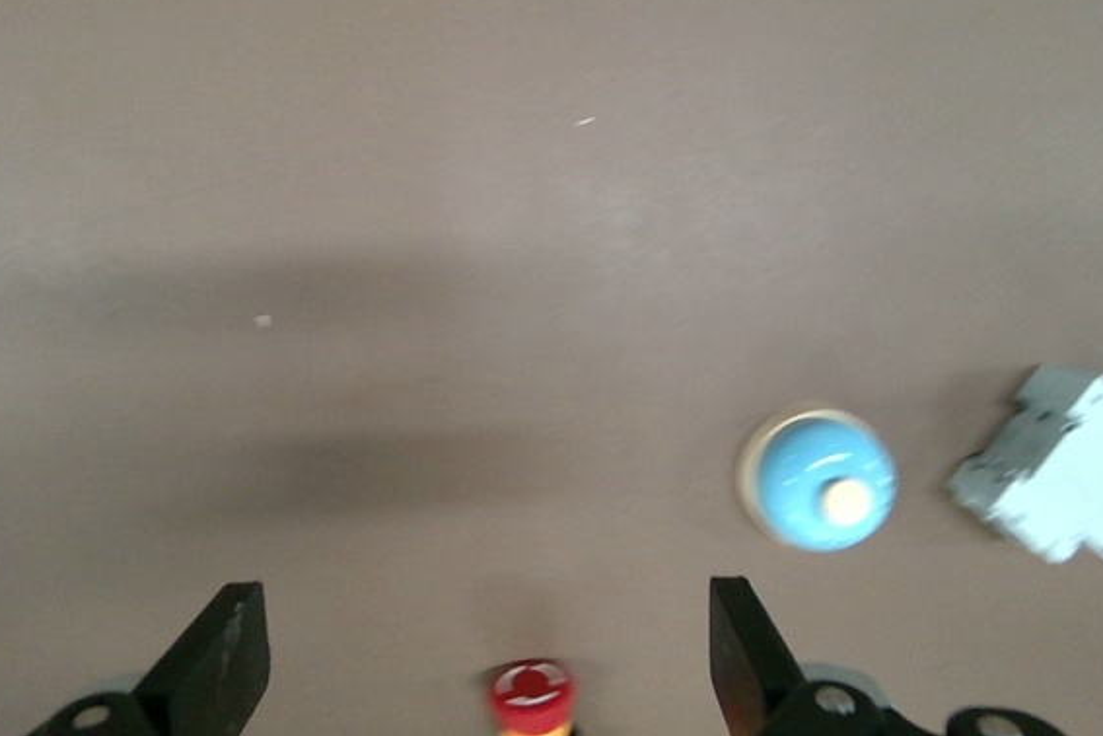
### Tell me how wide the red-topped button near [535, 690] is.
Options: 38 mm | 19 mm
38 mm

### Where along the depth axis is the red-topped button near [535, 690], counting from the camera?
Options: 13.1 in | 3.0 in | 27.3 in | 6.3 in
13.1 in

